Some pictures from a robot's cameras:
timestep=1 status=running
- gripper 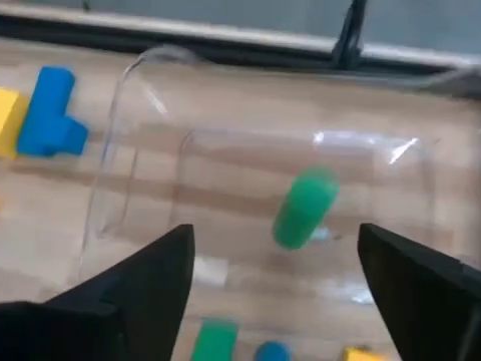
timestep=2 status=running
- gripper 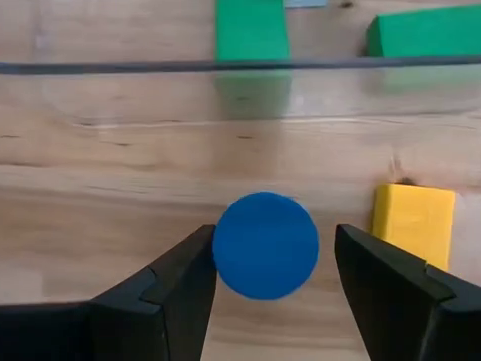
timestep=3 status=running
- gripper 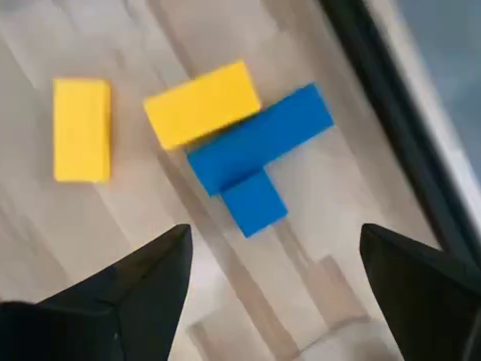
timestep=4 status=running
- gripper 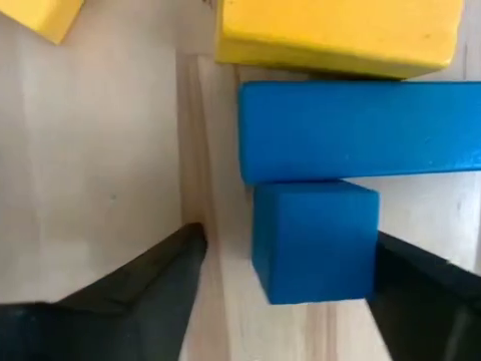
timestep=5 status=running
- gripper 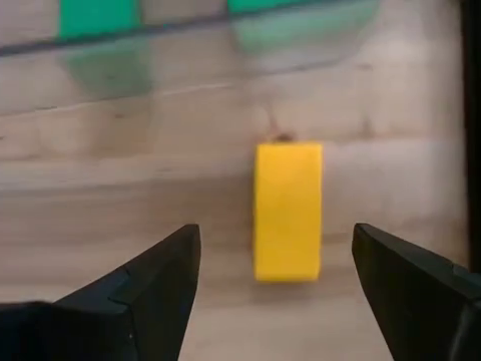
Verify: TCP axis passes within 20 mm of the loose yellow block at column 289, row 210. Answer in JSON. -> {"value": true}
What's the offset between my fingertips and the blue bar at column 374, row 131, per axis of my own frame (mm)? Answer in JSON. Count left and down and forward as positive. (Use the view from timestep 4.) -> {"left_mm": -25, "down_mm": -36, "forward_mm": -4}
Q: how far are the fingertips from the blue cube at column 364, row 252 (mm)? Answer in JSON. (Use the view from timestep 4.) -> {"value_mm": 31}
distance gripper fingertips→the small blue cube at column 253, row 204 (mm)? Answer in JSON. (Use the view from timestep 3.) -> {"value_mm": 82}
